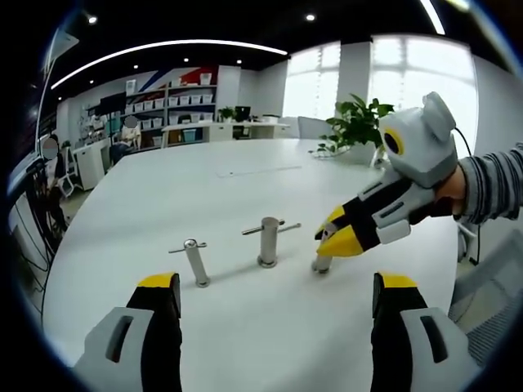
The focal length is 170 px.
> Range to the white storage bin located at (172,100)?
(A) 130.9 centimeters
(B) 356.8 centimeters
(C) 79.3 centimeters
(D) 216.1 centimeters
(B)
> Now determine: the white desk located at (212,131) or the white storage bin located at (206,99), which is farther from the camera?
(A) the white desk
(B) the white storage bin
(B)
